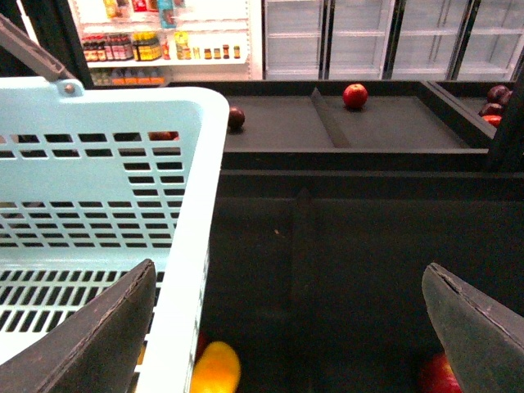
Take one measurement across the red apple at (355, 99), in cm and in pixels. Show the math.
Real span ≈ 10.2 cm
Edge pixels: (355, 83), (355, 110)
Apparent span = 110 − 83 = 27 px
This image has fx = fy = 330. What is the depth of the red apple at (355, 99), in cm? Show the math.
Depth = focal length × real span / apparent span = 330 × 10.2 / 27 = 124.7 cm
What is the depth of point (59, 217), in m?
0.350
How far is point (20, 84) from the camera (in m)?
0.253
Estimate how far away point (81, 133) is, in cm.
27.3
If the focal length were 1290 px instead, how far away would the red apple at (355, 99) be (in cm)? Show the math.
Depth = focal length × real span / apparent span = 1290 × 10.2 / 27 = 487.3 cm
